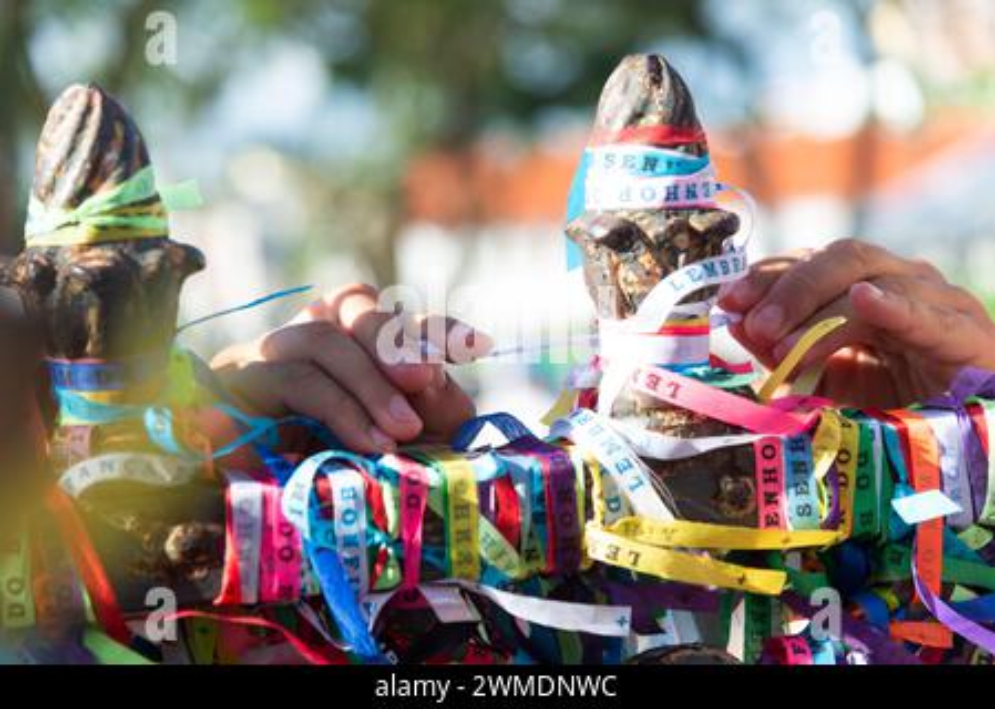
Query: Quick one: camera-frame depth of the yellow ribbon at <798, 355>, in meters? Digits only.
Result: 0.942
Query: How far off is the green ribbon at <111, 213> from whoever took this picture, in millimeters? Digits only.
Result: 858
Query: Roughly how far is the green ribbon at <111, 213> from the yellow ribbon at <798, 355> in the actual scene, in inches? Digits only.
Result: 12.0
